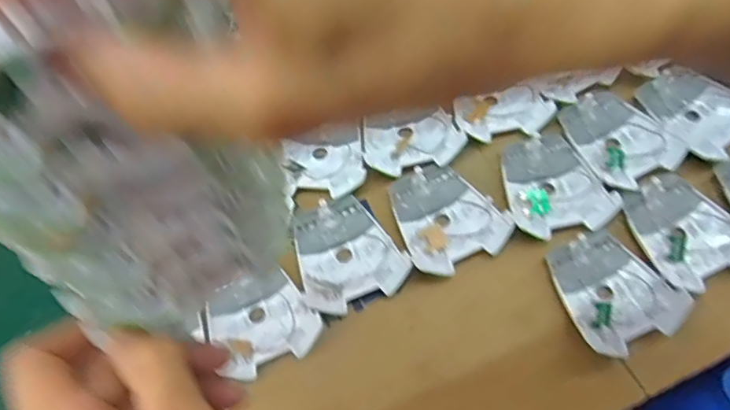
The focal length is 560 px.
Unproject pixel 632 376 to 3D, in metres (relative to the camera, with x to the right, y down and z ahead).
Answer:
(0.232, 0.150, 0.482)

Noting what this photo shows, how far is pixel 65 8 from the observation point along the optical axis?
13.3cm

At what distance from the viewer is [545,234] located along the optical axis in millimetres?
532

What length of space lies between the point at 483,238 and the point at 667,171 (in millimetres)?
196

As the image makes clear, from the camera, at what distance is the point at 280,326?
50.6cm

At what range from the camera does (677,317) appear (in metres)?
0.488

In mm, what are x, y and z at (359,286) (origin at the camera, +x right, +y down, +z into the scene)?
(-5, 76, 512)

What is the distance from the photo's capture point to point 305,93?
5.09 inches

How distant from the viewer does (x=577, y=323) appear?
491 millimetres

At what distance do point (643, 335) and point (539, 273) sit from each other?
4.03 inches

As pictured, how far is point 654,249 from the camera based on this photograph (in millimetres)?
527

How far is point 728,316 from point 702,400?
0.402 feet

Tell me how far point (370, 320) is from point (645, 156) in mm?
315

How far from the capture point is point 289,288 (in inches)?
20.29

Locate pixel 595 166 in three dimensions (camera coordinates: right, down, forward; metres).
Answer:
(0.225, -0.036, 0.562)

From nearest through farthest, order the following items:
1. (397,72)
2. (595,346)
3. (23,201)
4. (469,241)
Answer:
(397,72) → (23,201) → (595,346) → (469,241)

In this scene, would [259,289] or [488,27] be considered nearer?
[488,27]

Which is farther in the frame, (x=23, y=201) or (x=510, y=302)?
(x=510, y=302)

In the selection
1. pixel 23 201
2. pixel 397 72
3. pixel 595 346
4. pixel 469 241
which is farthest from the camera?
pixel 469 241

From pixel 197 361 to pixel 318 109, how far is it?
16.3 cm

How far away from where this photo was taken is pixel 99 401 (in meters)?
0.209

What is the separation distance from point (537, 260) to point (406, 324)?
13.7cm

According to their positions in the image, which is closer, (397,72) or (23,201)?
(397,72)
